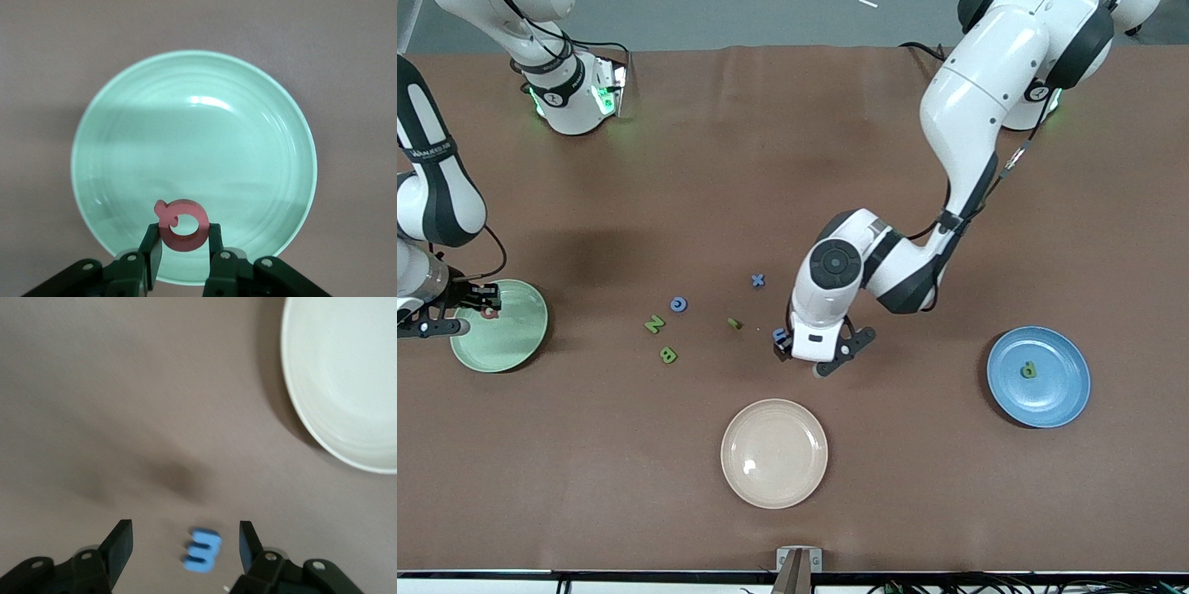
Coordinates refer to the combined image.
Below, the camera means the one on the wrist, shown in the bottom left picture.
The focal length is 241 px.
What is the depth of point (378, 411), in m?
0.198
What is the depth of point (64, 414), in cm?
17.3
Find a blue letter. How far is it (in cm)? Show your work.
Position in the image: (203, 550)
Edges: (187, 546), (217, 555)
Size in the image = √((217 - 187)² + (555 - 546)²) = 31 px
Physical size ≈ 2.7 cm
Depth = focal length · physical size / size in the image = 241 · 2.7 / 31 = 21.0 cm
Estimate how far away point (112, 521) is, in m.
0.194
